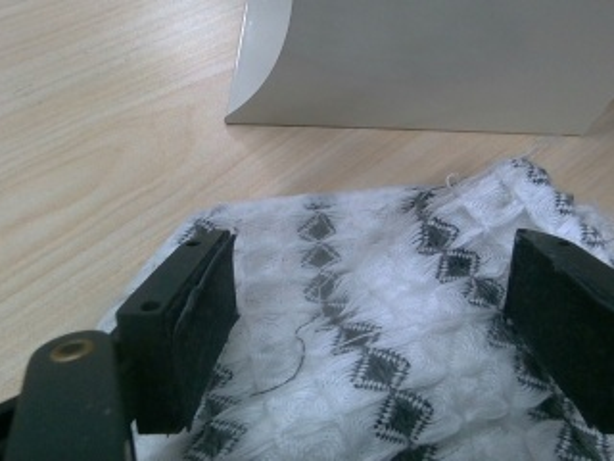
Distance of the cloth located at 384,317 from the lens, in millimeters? Looks like 113 mm.
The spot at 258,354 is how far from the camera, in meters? Roughly 0.093 m from the viewpoint.
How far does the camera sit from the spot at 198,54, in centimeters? Its depth is about 18.2 cm.
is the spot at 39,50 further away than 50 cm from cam No.
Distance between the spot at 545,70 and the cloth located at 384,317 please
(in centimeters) I get 10.0 cm.
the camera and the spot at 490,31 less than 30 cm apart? Yes.
